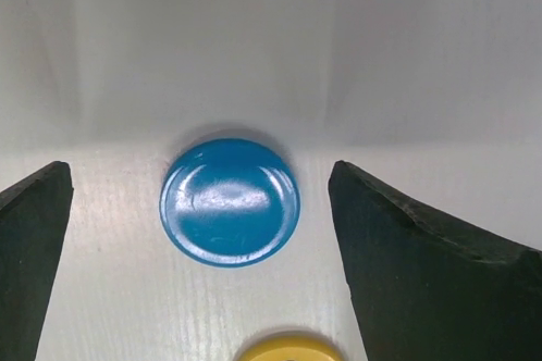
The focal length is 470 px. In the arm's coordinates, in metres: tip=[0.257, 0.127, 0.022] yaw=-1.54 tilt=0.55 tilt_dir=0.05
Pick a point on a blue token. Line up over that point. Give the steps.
Blue token: at (230, 193)
Spot straight below the gripper: (202, 152)
Error right in the image ≈ 0.010 m
Error up in the image ≈ -0.014 m
Image right, in the arm's axes = (cos(yaw), sin(yaw)) = (cos(-1.54), sin(-1.54)) = (0.031, -1.000)
Image up, in the arm's axes = (-sin(yaw), cos(yaw)) = (1.000, 0.031)
Move = error right × image right + error up × image up = 0.010 × (0.031, -1.000) + (-0.014) × (1.000, 0.031) = (-0.014, -0.010) m
Target = tip + move = (0.257, 0.127) + (-0.014, -0.010) = (0.243, 0.117) m
Distance to move = √((-0.014)² + (-0.010)²) = 0.017 m
Already lined up (within 0.02 m)? 0.017 < 0.02, so yes
